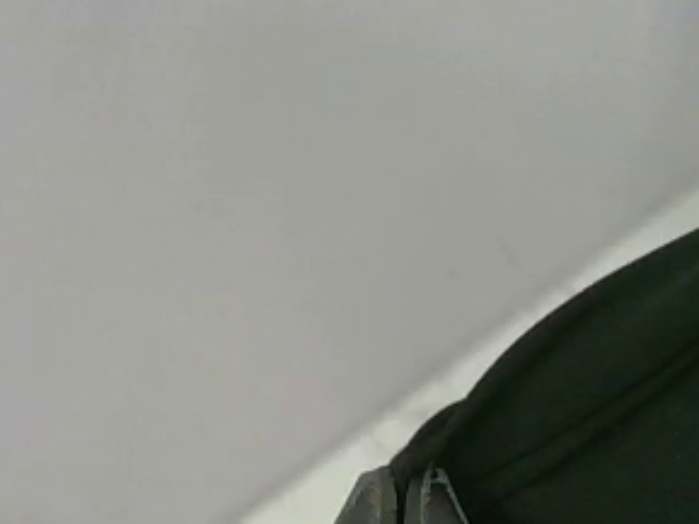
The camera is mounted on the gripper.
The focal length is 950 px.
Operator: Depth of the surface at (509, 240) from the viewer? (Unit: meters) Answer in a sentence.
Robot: Seen from the camera, the surface at (509, 240) lies at a depth of 0.780 meters.
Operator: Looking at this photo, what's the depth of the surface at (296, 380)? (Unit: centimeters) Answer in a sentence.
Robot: Along the camera's viewing axis, the surface at (296, 380) is 77.3 centimeters out.
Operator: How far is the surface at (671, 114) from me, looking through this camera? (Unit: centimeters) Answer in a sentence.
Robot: The estimated depth of the surface at (671, 114) from the camera is 77.7 centimeters.
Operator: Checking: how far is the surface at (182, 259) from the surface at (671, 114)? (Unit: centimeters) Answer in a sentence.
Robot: The real-world distance between the surface at (182, 259) and the surface at (671, 114) is approximately 40.8 centimeters.
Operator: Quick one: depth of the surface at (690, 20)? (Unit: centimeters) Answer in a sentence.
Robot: Relative to the camera, the surface at (690, 20) sits at a depth of 74.2 centimeters.
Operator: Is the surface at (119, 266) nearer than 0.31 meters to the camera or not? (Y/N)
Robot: N
